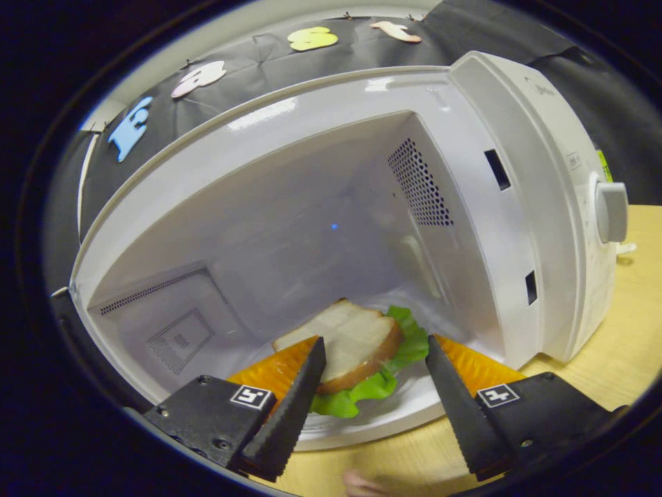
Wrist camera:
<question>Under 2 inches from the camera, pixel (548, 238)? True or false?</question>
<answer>false</answer>
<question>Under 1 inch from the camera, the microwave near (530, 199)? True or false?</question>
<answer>false</answer>
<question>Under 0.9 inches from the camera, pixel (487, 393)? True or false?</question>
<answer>false</answer>
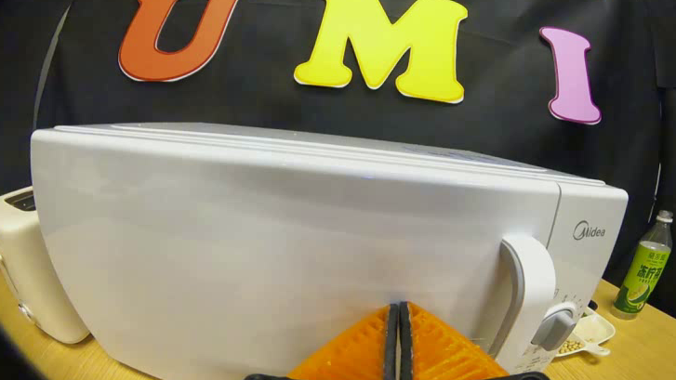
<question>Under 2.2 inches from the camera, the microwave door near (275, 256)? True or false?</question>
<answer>false</answer>
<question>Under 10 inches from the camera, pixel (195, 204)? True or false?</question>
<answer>true</answer>
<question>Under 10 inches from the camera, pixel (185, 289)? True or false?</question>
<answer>true</answer>
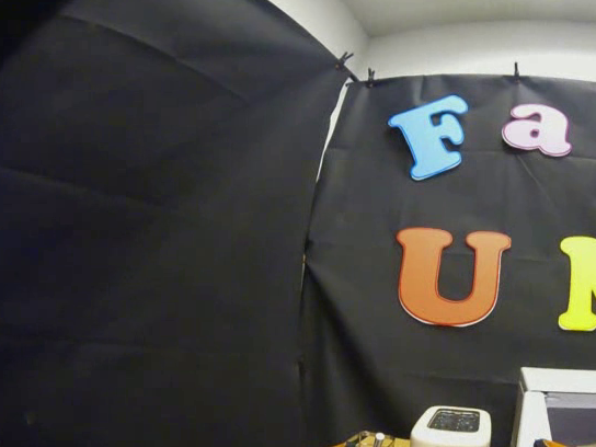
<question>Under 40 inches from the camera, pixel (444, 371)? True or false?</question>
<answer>true</answer>
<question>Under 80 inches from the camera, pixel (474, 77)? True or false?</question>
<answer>true</answer>
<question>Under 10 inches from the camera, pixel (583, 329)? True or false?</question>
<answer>false</answer>
